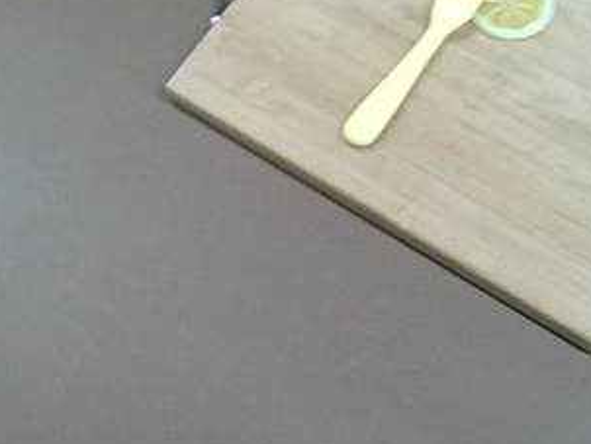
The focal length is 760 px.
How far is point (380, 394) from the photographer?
46.4 centimetres

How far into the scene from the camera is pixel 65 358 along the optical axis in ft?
1.519

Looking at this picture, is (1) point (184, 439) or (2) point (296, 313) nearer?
(1) point (184, 439)

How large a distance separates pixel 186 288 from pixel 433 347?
0.160 meters

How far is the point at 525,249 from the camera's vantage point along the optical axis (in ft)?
1.609

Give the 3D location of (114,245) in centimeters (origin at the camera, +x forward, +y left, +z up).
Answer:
(49.4, 12.0, -1.6)

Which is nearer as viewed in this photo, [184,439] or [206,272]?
[184,439]

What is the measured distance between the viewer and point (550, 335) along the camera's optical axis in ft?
1.589

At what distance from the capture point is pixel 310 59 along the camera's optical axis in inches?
21.09

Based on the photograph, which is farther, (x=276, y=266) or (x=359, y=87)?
(x=359, y=87)

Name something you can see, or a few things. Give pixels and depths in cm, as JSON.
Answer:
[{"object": "board", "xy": [472, 92], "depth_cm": 53.1}]

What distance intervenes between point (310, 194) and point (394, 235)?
6.2cm

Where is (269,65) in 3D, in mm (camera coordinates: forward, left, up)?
(532, 19, 105)

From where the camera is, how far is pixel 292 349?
47.3 cm

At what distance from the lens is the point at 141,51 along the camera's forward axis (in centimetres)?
55.2

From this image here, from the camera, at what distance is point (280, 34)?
0.542 m

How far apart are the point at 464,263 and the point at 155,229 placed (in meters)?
0.199

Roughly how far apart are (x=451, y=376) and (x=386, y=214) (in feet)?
0.358
